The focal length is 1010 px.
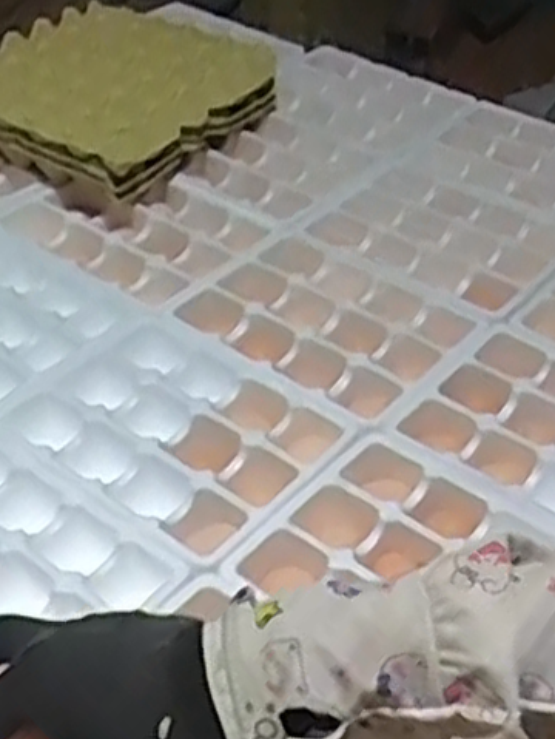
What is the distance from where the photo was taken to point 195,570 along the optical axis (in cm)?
69.9

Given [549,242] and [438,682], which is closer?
[438,682]

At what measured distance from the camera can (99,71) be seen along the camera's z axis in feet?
3.940

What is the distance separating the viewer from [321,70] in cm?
136.6

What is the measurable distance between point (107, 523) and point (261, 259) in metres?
0.361

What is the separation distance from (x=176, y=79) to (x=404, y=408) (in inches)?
21.19

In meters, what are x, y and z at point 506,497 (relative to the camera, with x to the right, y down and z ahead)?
(0.171, 0.095, 0.741)

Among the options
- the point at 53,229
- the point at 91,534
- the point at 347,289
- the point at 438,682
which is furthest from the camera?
the point at 53,229

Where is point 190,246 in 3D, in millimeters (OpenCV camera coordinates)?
(-86, -123, 1037)

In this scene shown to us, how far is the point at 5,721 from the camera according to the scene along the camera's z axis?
0.351 m

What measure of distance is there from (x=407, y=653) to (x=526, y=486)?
475mm

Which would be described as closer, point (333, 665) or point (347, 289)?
point (333, 665)

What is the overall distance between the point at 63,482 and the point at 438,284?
0.404 m

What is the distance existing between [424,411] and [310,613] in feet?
1.644

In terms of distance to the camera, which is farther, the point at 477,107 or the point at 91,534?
the point at 477,107

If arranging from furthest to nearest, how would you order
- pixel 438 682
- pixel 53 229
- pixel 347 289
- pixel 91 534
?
pixel 53 229, pixel 347 289, pixel 91 534, pixel 438 682

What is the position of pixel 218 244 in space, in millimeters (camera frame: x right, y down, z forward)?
(-58, -125, 1038)

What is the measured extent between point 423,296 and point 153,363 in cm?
26.0

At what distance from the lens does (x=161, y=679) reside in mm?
327

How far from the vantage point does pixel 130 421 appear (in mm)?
827

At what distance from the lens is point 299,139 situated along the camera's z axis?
122.7cm

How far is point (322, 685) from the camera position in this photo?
0.316 meters

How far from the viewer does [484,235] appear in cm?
103.8
